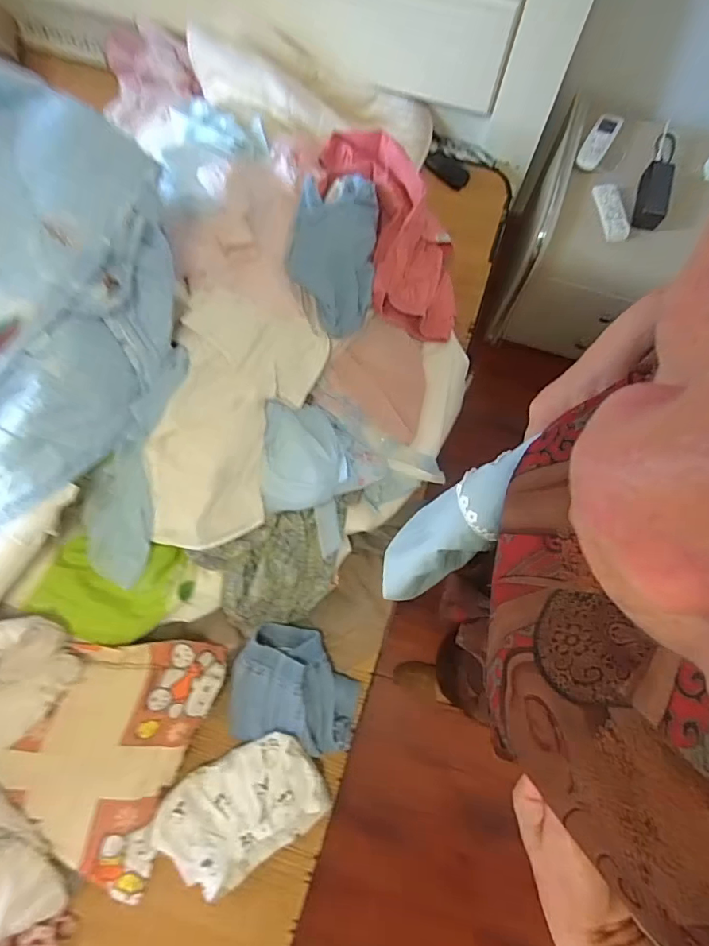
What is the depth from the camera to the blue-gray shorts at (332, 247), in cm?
91.9
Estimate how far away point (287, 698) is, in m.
0.793
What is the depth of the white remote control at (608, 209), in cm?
105.6
